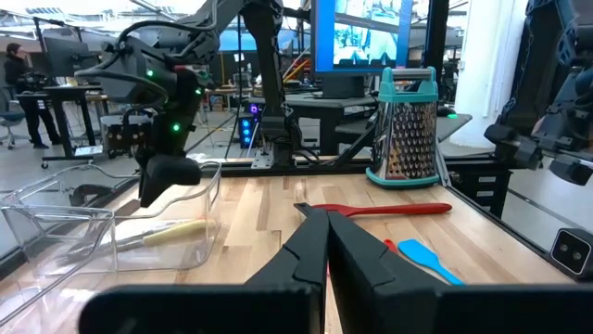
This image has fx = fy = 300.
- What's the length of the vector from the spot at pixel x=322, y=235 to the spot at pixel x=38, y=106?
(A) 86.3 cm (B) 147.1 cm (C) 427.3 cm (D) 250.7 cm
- C
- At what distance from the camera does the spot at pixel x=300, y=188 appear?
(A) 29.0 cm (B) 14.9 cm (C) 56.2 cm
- C
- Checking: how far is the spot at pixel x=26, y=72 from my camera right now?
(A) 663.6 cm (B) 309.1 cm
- B
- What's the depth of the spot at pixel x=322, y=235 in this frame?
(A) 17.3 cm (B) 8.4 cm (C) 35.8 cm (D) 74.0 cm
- B
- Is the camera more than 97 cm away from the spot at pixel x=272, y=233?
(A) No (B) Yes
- A
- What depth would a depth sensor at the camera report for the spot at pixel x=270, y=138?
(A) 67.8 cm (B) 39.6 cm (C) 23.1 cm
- A
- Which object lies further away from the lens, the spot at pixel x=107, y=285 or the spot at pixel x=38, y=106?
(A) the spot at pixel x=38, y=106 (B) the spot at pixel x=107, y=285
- A
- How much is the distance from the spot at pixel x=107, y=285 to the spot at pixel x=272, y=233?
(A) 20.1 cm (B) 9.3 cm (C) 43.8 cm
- A
